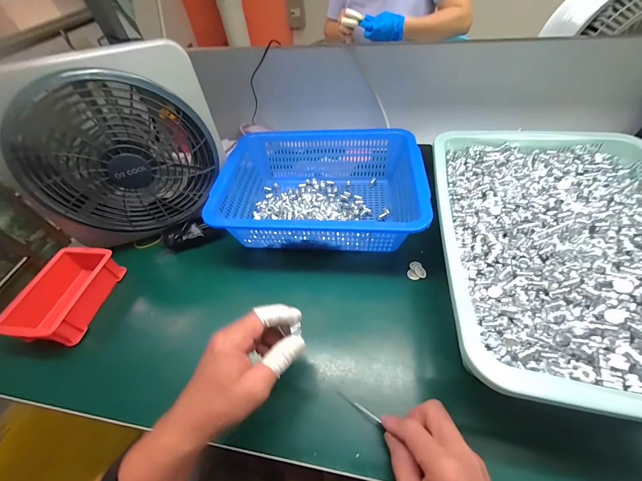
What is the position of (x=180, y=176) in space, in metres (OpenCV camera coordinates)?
(-0.250, -0.113, 0.482)

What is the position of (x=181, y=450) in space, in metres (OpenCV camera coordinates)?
(-0.118, 0.178, 0.230)

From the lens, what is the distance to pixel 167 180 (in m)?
0.476

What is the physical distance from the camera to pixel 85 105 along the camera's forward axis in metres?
0.372

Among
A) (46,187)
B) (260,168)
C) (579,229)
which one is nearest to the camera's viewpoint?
(579,229)

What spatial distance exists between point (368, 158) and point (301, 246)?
25.2cm

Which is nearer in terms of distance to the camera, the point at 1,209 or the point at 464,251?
the point at 464,251

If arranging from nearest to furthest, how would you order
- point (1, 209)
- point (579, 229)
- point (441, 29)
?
point (579, 229)
point (441, 29)
point (1, 209)

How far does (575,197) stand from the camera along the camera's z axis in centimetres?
41.8

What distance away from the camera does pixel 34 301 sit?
0.420 metres

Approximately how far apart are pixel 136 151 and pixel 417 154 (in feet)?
1.493

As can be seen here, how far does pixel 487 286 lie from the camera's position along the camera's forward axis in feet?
1.128

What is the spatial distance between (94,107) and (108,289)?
0.286 meters

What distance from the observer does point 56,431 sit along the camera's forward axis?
120.6cm

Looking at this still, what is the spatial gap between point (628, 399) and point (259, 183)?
59.6 cm

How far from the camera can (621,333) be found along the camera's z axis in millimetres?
277

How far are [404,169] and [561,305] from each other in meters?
0.344

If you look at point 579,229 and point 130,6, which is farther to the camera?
point 130,6

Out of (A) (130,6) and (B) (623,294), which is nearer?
(B) (623,294)

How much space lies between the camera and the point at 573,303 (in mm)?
303

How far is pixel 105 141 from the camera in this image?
1.344ft

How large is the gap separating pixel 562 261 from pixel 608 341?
0.322 feet

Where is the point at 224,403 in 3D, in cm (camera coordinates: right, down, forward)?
(-8.5, 14.4, 23.9)
